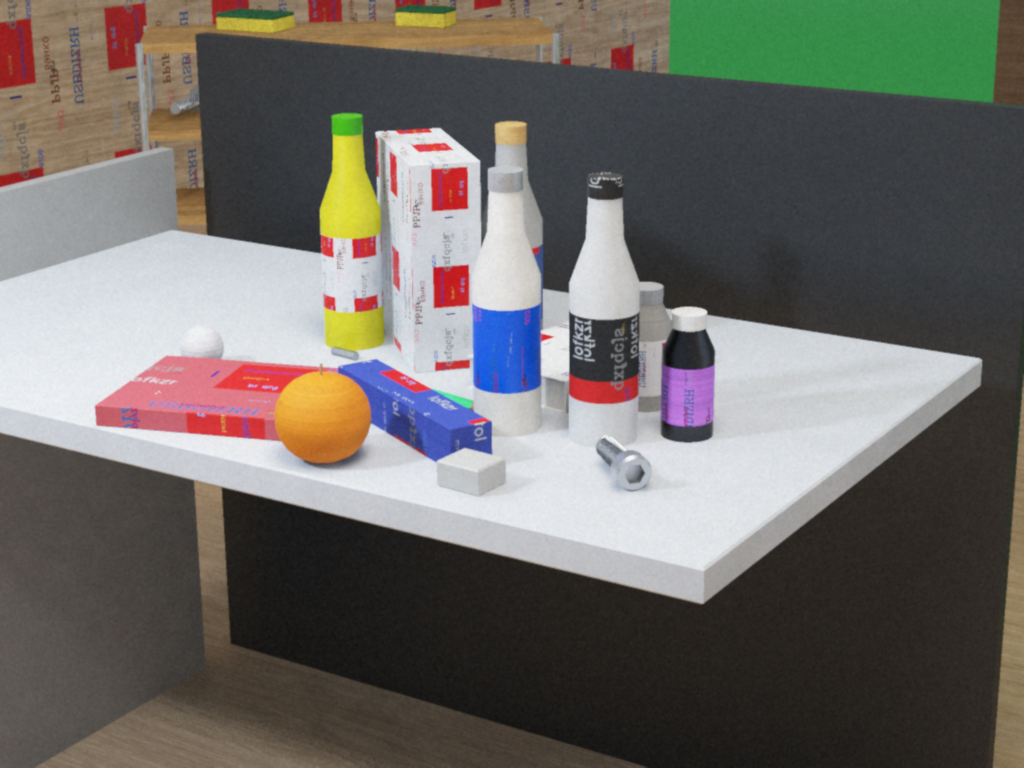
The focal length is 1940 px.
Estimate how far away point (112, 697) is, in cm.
248.2
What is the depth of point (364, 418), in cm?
161.7
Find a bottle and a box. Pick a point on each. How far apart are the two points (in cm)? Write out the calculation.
Bottle: at (351, 245), depth ≈ 190.7 cm
Box: at (202, 397), depth ≈ 174.1 cm
Difference in the image plane ≈ 19.1 cm
Depth difference = 190.7 - 174.1 = 16.6 cm
Straight-line distance = sqrt(difference in the image plane^2 + depth difference^2) = sqrt(19.1^2 + 16.6^2) = 25.3 cm
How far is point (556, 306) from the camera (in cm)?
208.9
